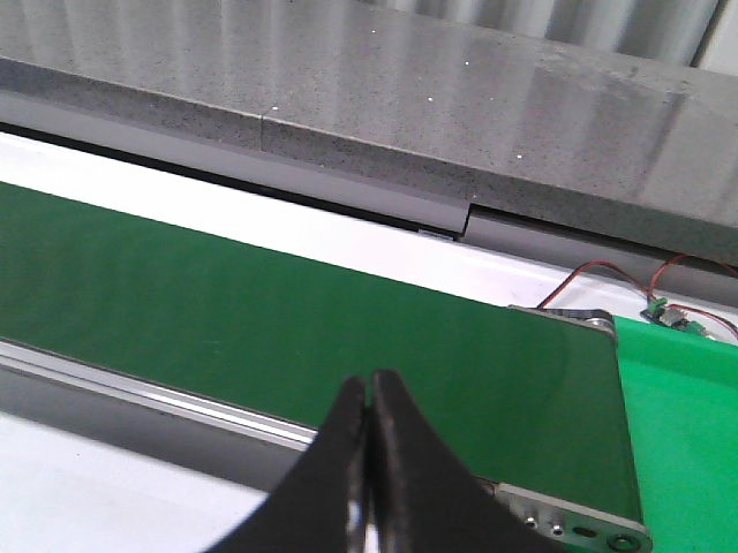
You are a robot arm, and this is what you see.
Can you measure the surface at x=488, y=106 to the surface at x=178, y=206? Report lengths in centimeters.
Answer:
38.4 cm
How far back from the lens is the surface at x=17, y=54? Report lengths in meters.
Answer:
0.625 m
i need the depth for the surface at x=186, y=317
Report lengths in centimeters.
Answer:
37.0 cm
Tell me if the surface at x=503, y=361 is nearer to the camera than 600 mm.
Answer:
yes
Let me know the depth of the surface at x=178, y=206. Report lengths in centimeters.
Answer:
59.4 cm
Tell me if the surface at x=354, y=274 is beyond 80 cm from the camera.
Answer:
no
